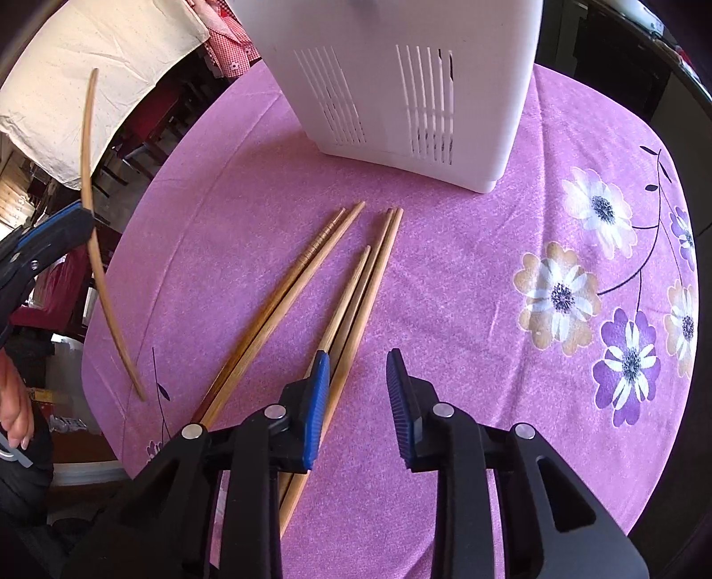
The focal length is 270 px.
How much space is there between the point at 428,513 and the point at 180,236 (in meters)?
0.279

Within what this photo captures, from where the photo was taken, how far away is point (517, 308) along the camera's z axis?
12.9cm

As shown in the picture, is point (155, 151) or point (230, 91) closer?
point (230, 91)

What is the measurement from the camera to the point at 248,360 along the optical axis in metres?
0.155

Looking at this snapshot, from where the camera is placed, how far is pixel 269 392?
151 mm

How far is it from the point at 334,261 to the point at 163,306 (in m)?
0.156

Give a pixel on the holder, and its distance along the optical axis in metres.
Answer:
[401, 76], 0.092 metres

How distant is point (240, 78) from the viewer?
29.2 cm

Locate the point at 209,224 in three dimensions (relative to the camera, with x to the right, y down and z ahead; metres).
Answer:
(-0.120, -0.058, 0.202)

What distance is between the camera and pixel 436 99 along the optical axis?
9.7 centimetres

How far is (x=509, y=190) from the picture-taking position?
0.485 feet

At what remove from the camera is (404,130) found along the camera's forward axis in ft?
0.421

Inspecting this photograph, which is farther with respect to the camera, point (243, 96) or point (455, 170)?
point (243, 96)

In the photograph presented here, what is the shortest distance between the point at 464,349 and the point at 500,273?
47 millimetres

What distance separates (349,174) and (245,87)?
259 millimetres

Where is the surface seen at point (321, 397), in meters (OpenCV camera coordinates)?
(-0.012, 0.038, 0.096)

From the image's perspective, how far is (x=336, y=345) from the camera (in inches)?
5.71

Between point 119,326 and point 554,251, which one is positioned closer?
point 554,251
